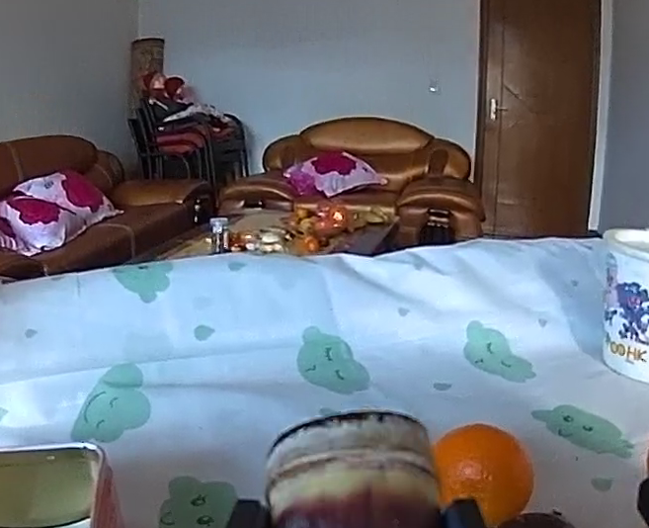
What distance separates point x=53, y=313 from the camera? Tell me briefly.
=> Point x=53, y=313 is at a depth of 0.38 metres.
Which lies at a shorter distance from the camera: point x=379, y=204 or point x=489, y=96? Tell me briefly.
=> Of point x=379, y=204 and point x=489, y=96, nearest the camera position is point x=379, y=204.
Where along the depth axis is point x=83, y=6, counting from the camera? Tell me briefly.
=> Relative to the camera, point x=83, y=6 sits at a depth of 3.70 metres.
